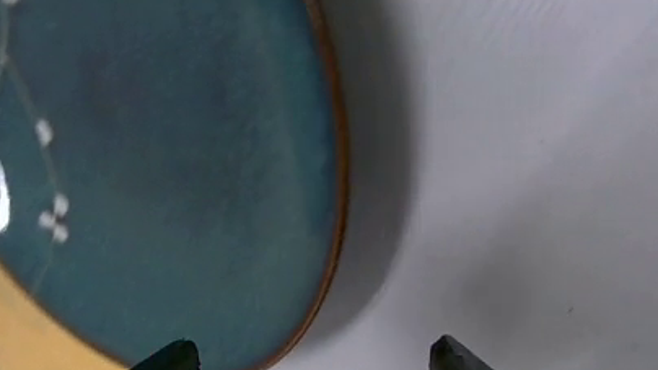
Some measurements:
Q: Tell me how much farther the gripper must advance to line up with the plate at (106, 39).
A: About 10.5 centimeters.
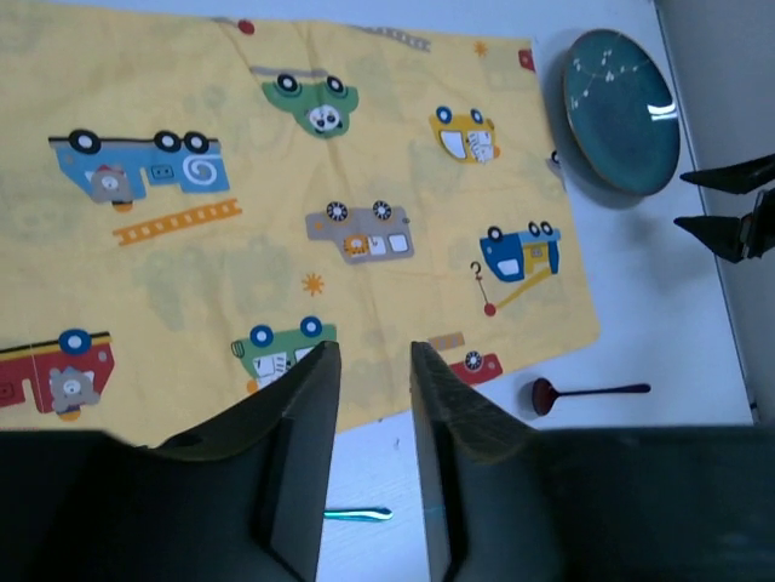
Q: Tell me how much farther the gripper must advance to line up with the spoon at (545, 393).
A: About 15.2 centimeters.
